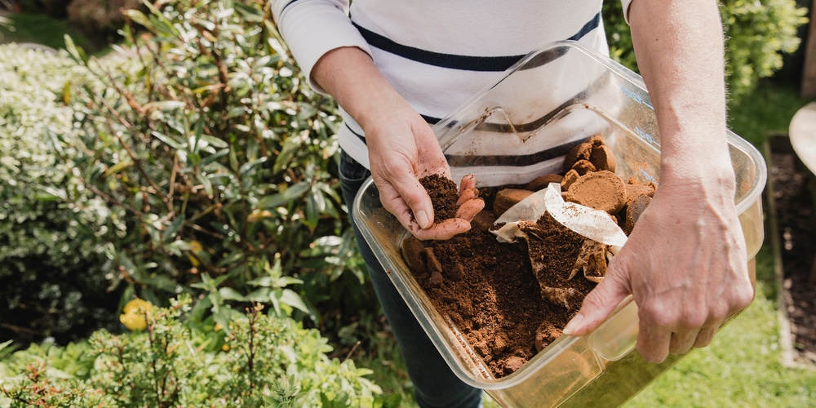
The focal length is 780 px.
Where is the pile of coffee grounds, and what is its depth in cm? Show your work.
Position in the image: (507, 270)
Edge pixels: (453, 321), (612, 165)
Apparent span = √((612 − 453)² + (321 − 165)²) = 223 px
Real span ≈ 19.0 cm
Distance = focal length × real span / apparent span = 780 × 19.0 / 223 = 66.5 cm
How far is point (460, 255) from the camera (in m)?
0.695
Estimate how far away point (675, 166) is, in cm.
55.3
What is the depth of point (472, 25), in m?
0.729
